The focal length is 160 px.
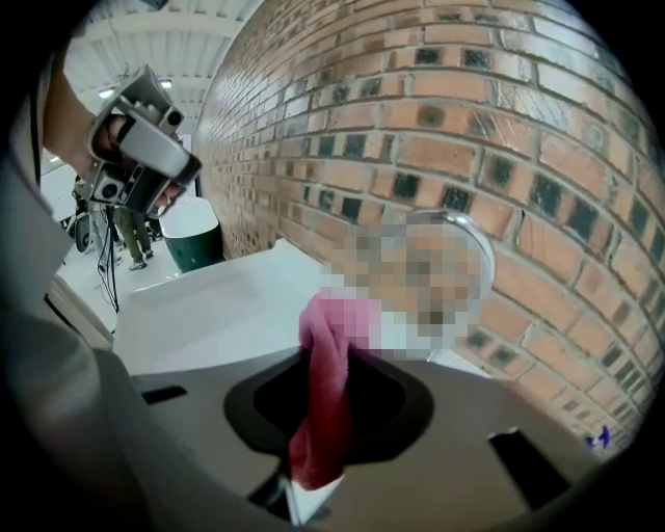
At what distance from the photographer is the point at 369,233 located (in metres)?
0.28

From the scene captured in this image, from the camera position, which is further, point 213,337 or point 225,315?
point 225,315

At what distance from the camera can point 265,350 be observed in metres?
0.26

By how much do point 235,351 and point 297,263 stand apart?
0.902 ft

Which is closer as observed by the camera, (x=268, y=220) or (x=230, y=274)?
(x=230, y=274)

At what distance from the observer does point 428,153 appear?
182 mm

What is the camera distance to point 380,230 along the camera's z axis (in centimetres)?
26.7

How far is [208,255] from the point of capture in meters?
1.36

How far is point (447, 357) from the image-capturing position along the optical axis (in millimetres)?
225

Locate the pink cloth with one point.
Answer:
[323, 396]

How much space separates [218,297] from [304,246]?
26.8 centimetres

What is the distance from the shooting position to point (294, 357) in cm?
8.5

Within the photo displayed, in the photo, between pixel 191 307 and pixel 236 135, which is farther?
pixel 236 135

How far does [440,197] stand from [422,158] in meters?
0.07

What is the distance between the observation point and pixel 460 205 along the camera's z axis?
177 millimetres

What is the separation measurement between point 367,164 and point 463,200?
171 mm

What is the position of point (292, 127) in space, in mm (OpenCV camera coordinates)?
(-110, -379, 347)

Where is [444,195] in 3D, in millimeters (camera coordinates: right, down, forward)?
(162, -99, 189)
